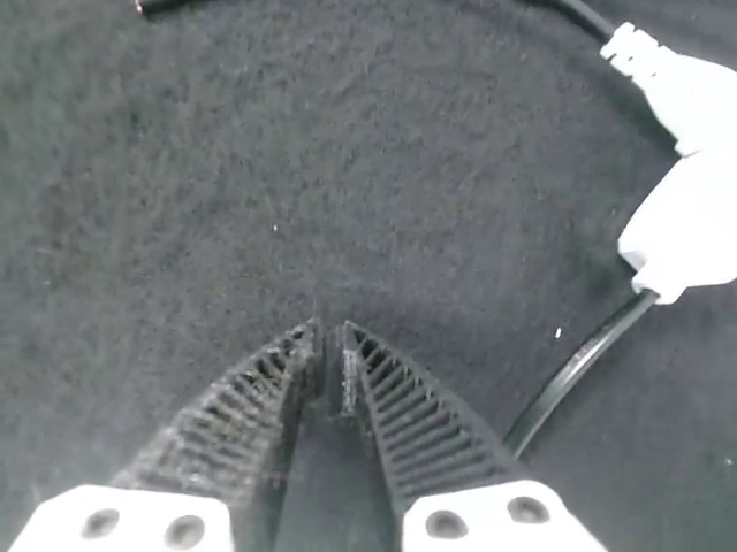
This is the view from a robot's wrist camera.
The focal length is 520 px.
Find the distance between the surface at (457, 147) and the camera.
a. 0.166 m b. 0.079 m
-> a
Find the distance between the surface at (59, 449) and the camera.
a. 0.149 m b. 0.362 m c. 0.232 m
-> a
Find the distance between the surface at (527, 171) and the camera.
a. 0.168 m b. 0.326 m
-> a
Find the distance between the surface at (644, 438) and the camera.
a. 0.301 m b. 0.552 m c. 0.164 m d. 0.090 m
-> c
